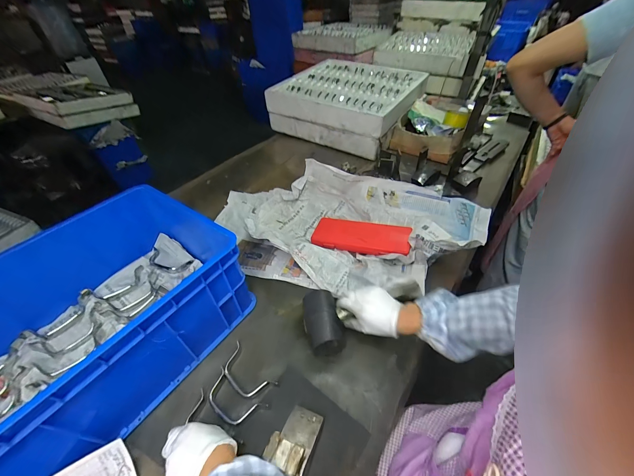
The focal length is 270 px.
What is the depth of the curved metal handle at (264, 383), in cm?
50.9
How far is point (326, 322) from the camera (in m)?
0.520
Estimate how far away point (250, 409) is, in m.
0.467
